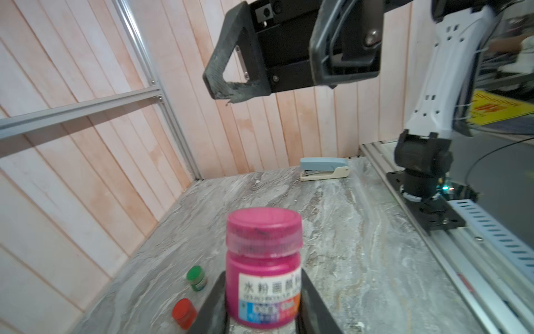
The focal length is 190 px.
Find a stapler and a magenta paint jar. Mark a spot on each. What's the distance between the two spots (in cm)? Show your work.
Stapler: pixel (319, 168), depth ≈ 56.4 cm
Magenta paint jar: pixel (273, 288), depth ≈ 6.5 cm
Offset across the image ≈ 17.5 cm
Depth offset = 56.4 − 6.5 = 49.9 cm
Total distance = √(offset across the image² + depth offset²) = √(17.5² + 49.9²) = 52.9 cm
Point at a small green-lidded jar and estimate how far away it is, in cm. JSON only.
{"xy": [197, 279], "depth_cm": 37.3}
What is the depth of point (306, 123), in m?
0.69
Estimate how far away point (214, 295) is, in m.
0.08
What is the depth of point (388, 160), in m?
0.57
